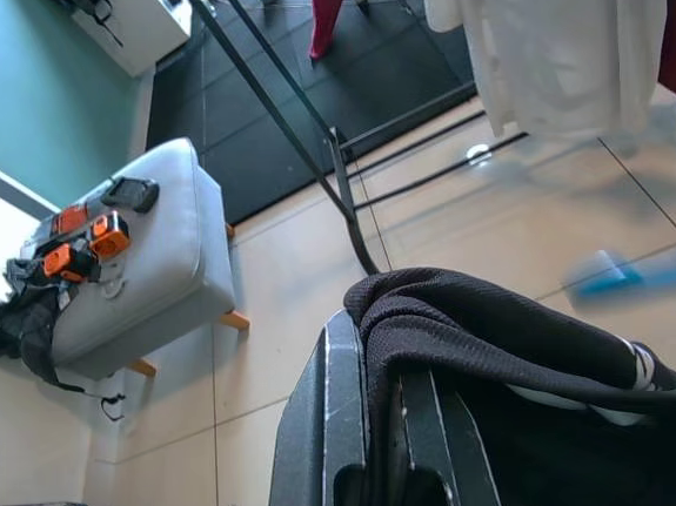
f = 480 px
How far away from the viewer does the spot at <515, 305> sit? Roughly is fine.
10 centimetres

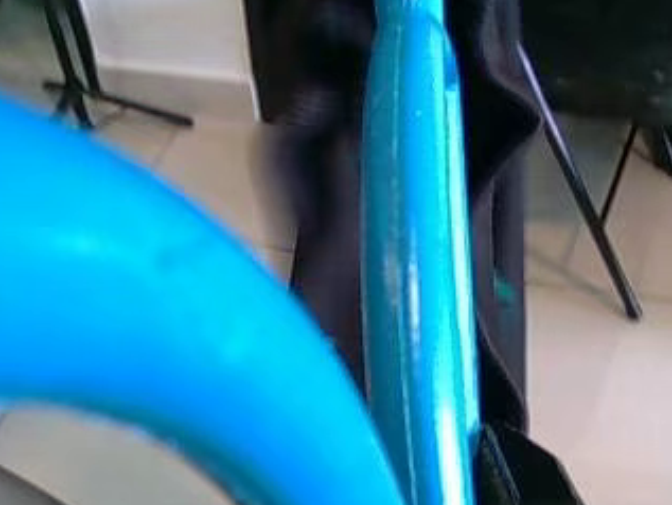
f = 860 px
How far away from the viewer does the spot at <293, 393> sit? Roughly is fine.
6 centimetres

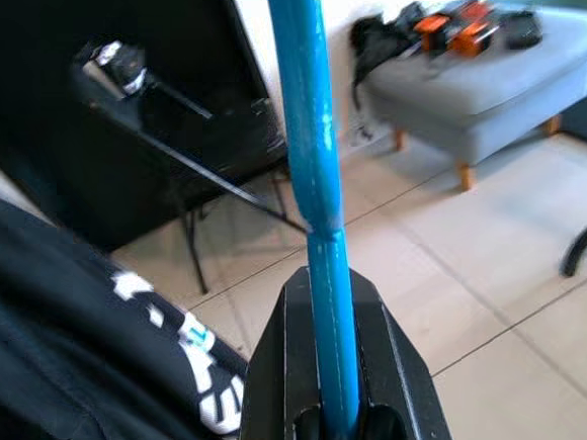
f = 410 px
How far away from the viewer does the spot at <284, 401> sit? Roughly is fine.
7 centimetres

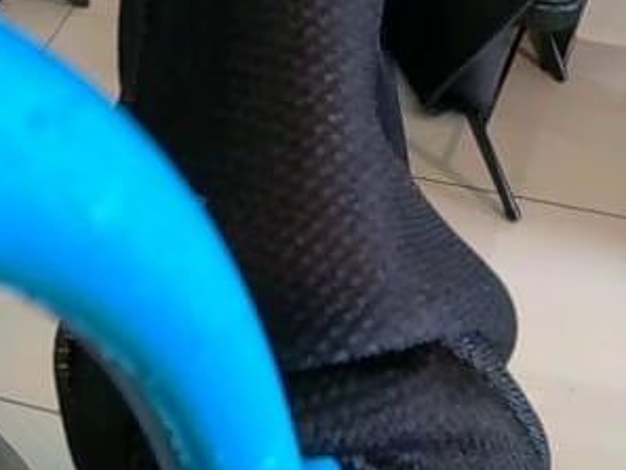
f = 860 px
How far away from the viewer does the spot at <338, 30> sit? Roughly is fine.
8 centimetres

